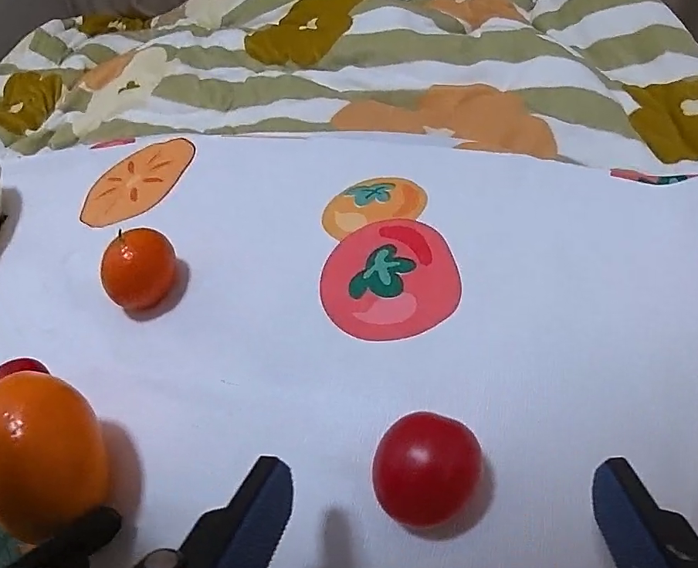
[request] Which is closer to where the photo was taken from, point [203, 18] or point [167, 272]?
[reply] point [167, 272]
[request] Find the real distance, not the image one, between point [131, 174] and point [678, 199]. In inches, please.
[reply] approximately 12.7 inches
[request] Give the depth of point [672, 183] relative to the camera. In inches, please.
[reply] approximately 7.8 inches
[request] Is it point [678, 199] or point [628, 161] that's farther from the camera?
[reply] point [628, 161]
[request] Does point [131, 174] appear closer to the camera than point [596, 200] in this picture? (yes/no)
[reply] no
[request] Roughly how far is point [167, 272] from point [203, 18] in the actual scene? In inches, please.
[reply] approximately 46.9 inches
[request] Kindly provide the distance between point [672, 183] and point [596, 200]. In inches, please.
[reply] approximately 1.9 inches
